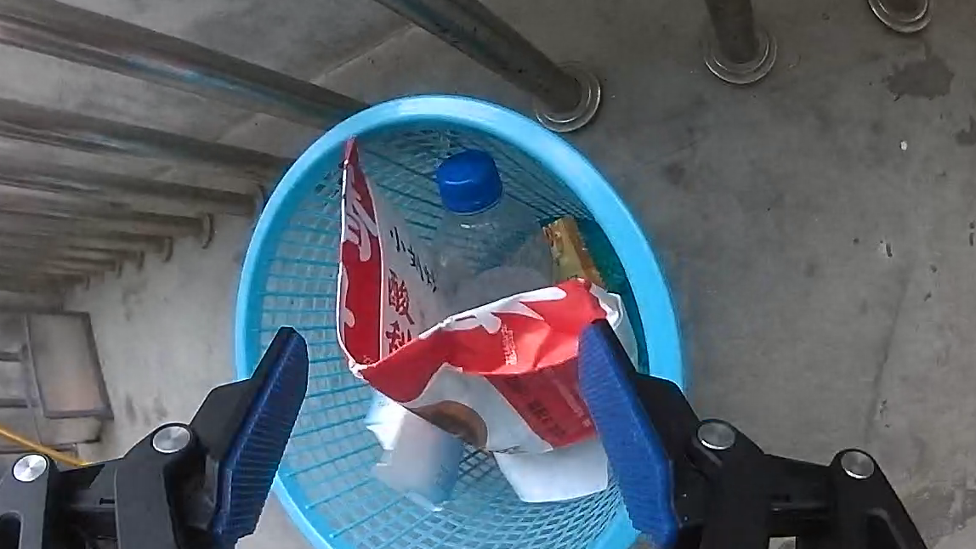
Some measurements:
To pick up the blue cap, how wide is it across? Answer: approx. 3.1 cm
